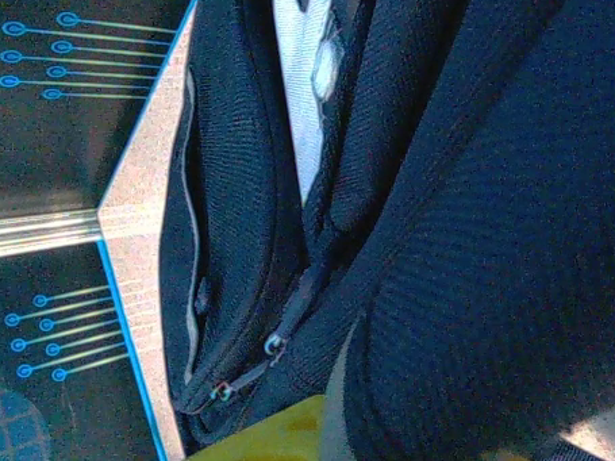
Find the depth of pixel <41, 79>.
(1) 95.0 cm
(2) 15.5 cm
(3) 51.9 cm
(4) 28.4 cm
(3)
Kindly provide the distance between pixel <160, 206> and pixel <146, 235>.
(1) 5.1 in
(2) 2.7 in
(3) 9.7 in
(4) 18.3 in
(2)
